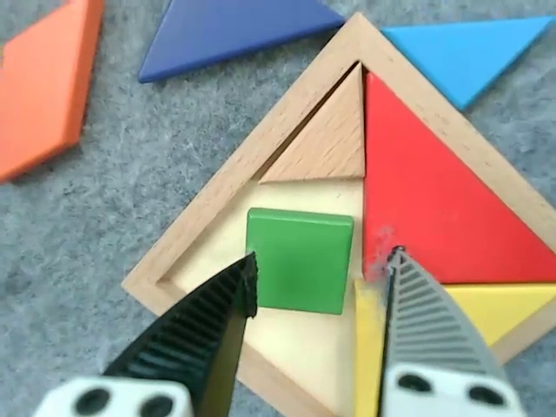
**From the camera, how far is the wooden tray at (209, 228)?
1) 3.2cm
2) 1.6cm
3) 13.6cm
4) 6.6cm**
3

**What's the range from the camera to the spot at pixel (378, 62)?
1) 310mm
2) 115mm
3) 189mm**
2

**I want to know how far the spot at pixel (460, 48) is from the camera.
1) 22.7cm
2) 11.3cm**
2

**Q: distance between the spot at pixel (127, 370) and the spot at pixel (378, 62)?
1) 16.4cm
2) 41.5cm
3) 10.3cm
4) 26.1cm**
3

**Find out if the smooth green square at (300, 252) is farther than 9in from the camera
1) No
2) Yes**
1

